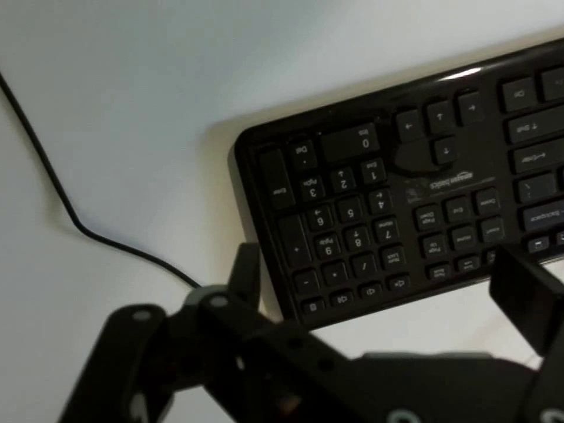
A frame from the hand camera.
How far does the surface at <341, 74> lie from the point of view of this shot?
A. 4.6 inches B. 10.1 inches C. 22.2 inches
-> B
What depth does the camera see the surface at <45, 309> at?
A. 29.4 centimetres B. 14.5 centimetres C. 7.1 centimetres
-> A
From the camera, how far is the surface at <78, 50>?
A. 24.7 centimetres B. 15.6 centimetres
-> A
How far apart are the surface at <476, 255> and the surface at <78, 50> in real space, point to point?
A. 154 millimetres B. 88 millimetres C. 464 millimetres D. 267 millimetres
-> D
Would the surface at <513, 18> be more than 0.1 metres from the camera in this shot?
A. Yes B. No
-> A
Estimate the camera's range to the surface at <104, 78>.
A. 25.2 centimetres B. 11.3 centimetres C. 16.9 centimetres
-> A
